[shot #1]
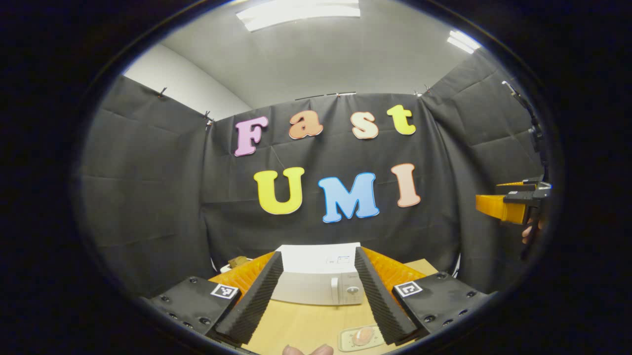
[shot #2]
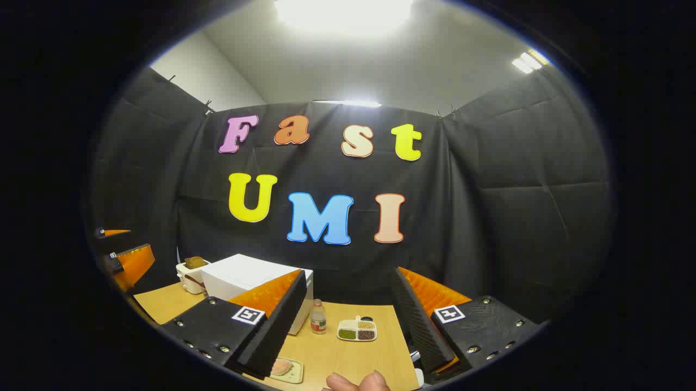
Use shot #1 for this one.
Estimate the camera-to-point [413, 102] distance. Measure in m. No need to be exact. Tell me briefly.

Somewhere near 1.01 m.

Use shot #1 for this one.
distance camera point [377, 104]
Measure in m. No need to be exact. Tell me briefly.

About 1.04 m from the camera.

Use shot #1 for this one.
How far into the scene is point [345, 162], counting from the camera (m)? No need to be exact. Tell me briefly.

Roughly 1.02 m from the viewpoint.

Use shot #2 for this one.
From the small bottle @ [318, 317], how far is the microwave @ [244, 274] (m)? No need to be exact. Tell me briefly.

About 0.31 m apart.

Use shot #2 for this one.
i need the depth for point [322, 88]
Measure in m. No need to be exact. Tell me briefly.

2.14 m from the camera.

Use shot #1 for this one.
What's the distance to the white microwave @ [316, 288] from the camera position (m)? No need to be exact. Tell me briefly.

0.47 m.

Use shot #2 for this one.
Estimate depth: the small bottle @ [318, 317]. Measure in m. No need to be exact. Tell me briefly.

The camera is 0.46 m from the small bottle @ [318, 317].

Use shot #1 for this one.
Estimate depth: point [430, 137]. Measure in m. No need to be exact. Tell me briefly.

Roughly 0.94 m.

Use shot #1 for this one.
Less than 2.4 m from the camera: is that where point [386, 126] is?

Yes.

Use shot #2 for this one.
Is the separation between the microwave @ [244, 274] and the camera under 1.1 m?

Yes.

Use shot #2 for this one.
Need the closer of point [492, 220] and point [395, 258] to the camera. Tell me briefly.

Point [492, 220] is nearer the lens.

